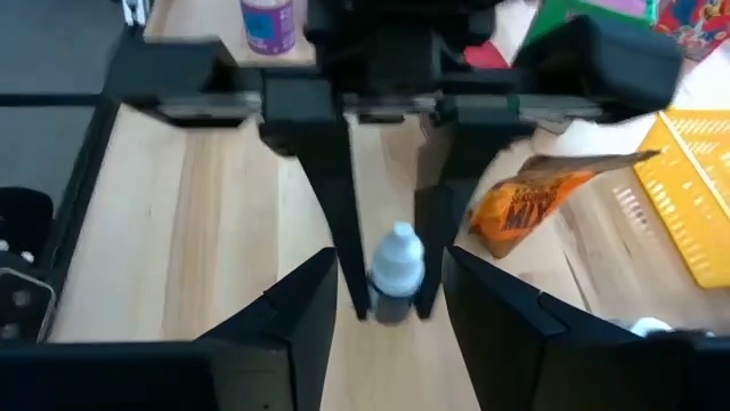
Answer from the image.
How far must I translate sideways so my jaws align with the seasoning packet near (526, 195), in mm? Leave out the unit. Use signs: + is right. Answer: 94
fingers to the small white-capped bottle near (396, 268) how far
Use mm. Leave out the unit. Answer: 9
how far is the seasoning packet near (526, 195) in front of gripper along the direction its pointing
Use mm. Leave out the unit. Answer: 128
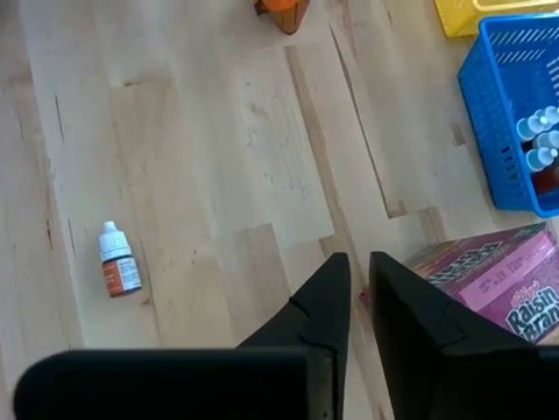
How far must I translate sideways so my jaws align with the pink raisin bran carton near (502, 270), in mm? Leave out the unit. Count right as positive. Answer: 66
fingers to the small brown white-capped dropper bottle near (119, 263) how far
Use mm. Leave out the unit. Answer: 190
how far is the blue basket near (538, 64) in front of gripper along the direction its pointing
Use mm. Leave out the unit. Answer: 271
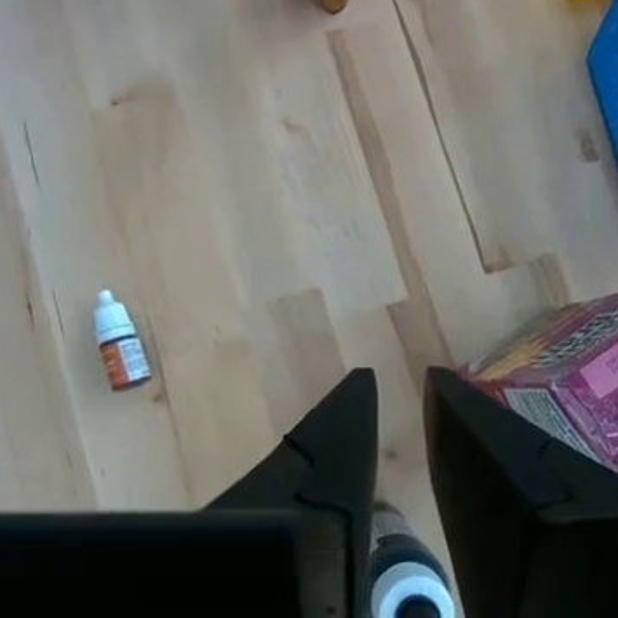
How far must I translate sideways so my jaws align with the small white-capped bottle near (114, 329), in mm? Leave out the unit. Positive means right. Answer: -125
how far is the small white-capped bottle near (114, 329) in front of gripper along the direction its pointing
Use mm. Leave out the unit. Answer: 149
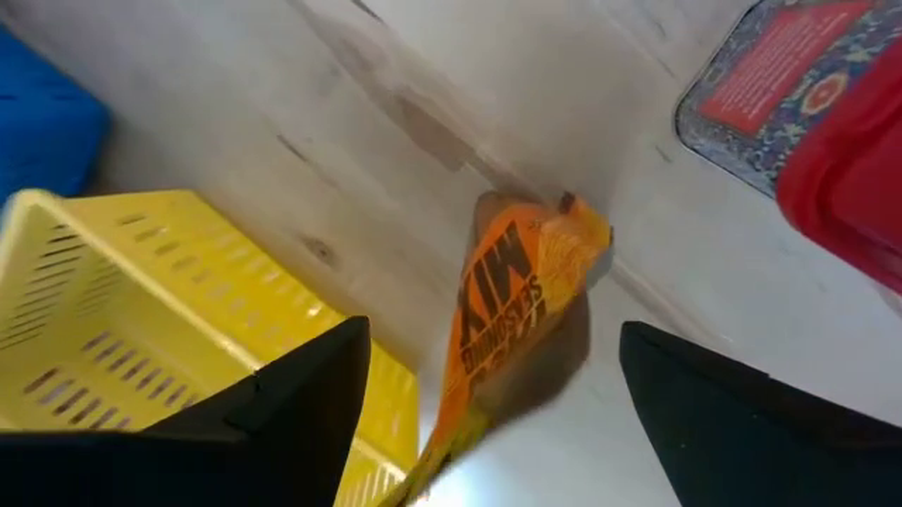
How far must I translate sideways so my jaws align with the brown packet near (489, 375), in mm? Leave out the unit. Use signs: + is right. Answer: -2
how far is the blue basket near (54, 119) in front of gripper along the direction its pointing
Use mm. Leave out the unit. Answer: 54
